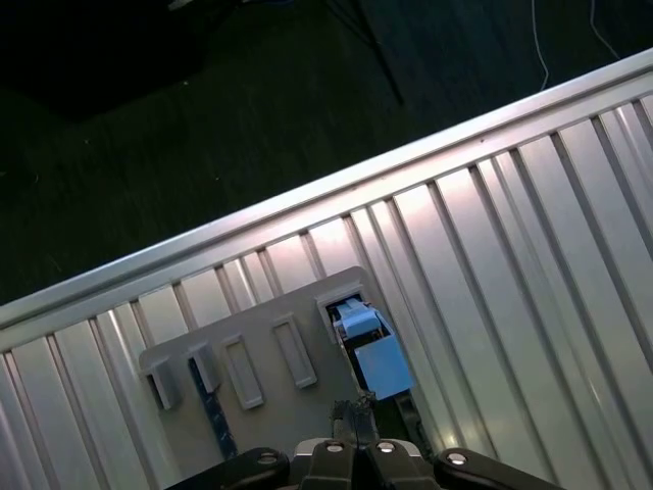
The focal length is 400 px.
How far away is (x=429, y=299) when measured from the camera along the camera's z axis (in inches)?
13.78

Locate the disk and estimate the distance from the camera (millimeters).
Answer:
[367,352], 189 millimeters

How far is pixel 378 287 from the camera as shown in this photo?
35.0cm

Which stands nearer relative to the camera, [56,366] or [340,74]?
[56,366]

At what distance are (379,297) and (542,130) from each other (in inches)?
8.20

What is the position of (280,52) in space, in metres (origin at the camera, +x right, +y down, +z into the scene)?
(-0.140, -0.591, 1.204)

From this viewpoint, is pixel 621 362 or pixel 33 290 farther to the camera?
pixel 33 290

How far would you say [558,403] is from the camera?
1.129 feet

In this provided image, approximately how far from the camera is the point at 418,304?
0.349 meters

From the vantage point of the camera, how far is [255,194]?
1.169m

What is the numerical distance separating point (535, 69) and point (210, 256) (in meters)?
1.244

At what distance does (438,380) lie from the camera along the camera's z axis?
1.137 ft

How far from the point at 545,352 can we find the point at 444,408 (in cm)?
10.0

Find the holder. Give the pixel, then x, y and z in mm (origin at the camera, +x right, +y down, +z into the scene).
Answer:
(256, 409), at (-58, 133, 334)

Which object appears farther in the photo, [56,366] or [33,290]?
[33,290]

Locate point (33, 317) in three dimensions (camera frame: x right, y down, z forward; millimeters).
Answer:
(-260, 61, 353)

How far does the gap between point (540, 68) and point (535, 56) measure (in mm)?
41

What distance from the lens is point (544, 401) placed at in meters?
0.344

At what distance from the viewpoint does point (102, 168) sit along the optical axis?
1181 mm

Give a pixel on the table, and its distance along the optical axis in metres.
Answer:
[531,256], 0.351 metres
